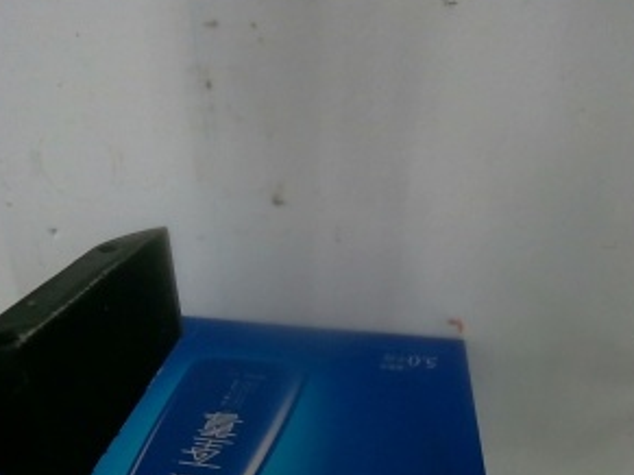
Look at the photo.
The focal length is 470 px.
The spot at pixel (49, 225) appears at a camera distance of 321 mm.
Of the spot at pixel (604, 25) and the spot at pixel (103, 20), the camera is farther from the spot at pixel (103, 20).
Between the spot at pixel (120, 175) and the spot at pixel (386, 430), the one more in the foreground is the spot at pixel (386, 430).
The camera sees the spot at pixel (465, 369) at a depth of 265 mm.
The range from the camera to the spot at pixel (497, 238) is 266 mm.
